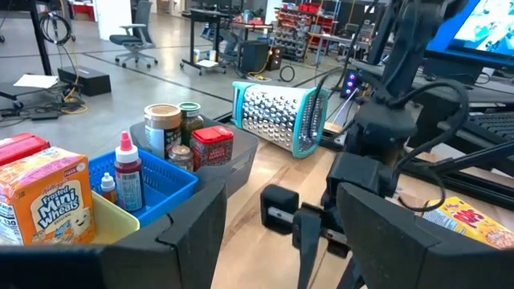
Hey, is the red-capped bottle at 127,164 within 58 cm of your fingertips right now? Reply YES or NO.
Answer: YES
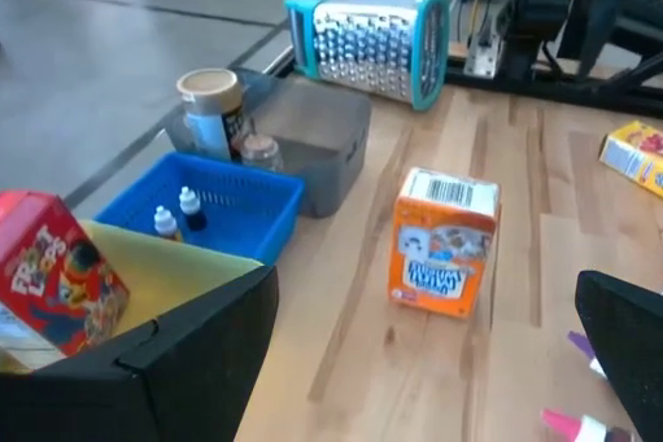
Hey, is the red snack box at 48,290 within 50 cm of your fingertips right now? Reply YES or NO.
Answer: YES
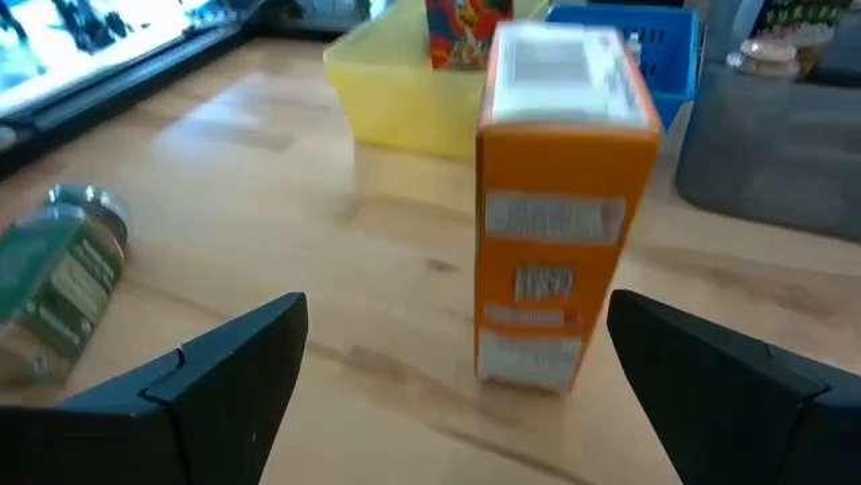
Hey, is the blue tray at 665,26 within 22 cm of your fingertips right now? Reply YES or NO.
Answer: NO
